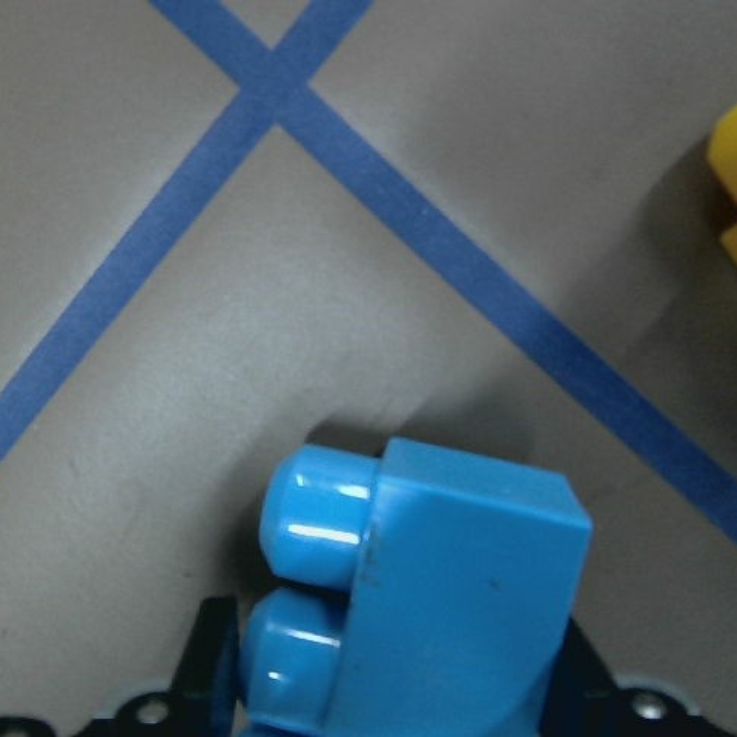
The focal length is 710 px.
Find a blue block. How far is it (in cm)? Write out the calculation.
Pixel: (456, 548)
Opposite edges: (296, 581), (566, 622)
Size in pixels = sqrt((566 - 296)^2 + (622 - 581)^2) = 273 px
Actual size: about 4.8 cm
Depth = focal length * actual size / size in pixels = 710 * 4.8 / 273 = 12.5 cm
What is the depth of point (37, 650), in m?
0.177
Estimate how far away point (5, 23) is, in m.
0.152
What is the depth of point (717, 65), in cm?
14.0
